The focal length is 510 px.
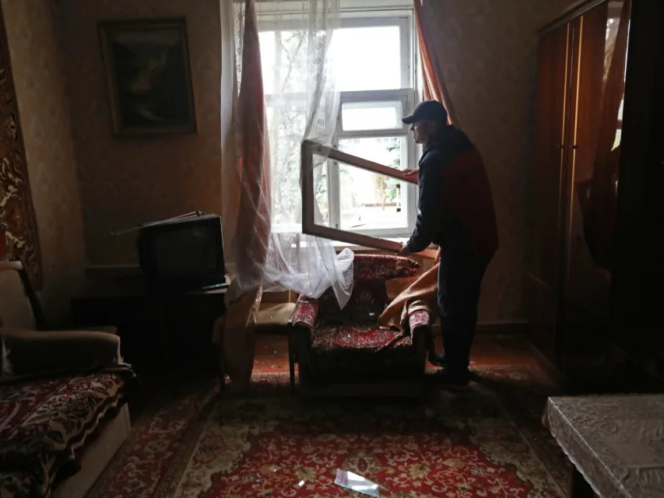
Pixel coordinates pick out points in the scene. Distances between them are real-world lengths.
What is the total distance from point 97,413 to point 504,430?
181 cm

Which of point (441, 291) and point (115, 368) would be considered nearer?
point (115, 368)

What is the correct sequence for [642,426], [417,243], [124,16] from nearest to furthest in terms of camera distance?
[642,426], [417,243], [124,16]

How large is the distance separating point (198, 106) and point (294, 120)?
0.92m

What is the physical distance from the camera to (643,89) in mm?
2233

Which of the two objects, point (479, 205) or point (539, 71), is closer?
point (479, 205)

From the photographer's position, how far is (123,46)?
3.36 meters

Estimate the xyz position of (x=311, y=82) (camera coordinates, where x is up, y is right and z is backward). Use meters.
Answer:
(0.91, -0.11, -2.79)

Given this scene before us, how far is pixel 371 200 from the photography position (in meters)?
3.68

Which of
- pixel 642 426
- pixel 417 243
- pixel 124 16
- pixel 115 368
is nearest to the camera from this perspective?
pixel 642 426

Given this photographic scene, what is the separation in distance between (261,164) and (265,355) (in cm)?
129

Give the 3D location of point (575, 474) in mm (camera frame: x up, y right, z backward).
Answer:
(-682, 737, -1541)

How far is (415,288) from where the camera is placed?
296 cm

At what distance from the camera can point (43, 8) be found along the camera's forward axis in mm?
3225

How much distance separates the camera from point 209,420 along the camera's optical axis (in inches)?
103

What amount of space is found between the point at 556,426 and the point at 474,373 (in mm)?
1505

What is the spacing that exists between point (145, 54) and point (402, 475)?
9.72 feet

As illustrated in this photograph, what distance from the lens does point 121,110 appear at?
3.44 metres

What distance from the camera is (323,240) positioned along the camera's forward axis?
2.95m

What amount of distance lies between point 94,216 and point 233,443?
205 centimetres

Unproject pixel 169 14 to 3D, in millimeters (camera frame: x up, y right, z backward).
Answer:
(1529, -1059, -3325)

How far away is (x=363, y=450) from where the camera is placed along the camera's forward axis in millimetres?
2326

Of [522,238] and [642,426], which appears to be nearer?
[642,426]
